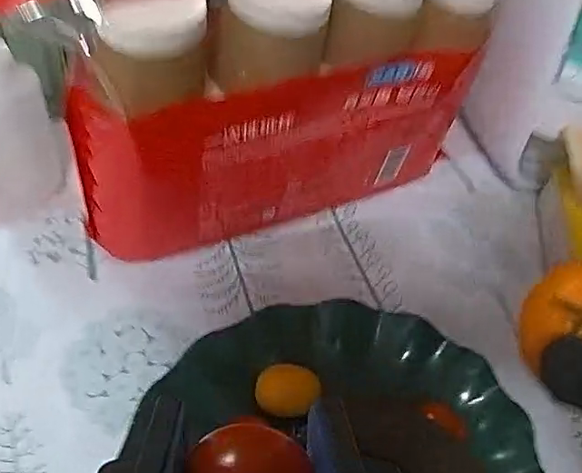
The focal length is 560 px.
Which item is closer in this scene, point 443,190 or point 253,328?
point 253,328

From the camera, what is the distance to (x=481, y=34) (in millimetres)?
342

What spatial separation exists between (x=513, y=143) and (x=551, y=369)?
345mm

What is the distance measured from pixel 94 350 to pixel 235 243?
127 millimetres

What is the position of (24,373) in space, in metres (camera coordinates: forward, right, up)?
(0.316, -0.168, -0.085)

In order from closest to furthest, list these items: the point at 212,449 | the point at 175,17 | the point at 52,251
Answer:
the point at 212,449, the point at 175,17, the point at 52,251

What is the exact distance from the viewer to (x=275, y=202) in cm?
38.3

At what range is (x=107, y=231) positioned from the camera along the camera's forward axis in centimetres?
35.6

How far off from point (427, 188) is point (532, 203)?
0.100 metres

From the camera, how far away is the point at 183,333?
350 millimetres

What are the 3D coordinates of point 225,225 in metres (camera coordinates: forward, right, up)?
(0.381, -0.045, 0.008)

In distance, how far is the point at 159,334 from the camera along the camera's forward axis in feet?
1.137

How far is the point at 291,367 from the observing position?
1.012 feet

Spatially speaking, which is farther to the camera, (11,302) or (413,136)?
(413,136)

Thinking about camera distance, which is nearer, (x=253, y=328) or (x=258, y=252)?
(x=253, y=328)

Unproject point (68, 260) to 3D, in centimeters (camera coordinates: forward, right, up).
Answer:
(37.7, -15.9, -1.6)

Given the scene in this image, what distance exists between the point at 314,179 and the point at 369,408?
161 millimetres

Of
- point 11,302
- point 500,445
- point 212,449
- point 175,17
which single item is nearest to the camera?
point 212,449

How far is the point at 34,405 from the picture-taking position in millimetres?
304

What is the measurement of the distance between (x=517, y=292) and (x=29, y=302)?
35.3cm

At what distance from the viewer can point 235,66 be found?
0.284 metres

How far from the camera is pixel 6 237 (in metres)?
0.385

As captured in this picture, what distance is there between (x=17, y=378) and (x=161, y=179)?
156 mm
